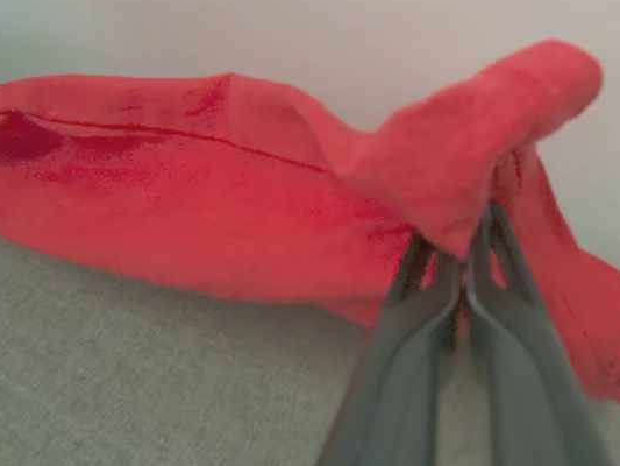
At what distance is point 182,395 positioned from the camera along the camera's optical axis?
213 millimetres

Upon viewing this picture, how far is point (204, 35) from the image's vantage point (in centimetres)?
40.5

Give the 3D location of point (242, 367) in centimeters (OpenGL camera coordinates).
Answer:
(-2.2, -4.7, -21.9)

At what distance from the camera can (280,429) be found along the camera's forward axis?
0.659 ft

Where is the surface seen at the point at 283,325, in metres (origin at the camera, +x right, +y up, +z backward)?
(-0.009, -0.035, -0.230)

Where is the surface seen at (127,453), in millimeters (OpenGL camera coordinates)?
(-54, -68, -201)

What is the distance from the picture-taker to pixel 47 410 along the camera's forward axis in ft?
0.700

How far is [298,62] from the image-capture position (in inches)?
14.71

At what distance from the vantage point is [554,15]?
0.258 metres

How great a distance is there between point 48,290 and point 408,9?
8.41 inches

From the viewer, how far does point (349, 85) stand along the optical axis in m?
0.364

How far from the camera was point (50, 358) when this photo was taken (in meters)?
0.228

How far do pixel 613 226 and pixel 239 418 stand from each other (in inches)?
9.82

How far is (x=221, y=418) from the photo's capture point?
0.205m

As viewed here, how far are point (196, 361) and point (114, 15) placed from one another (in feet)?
1.035

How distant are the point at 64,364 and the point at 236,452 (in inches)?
2.79
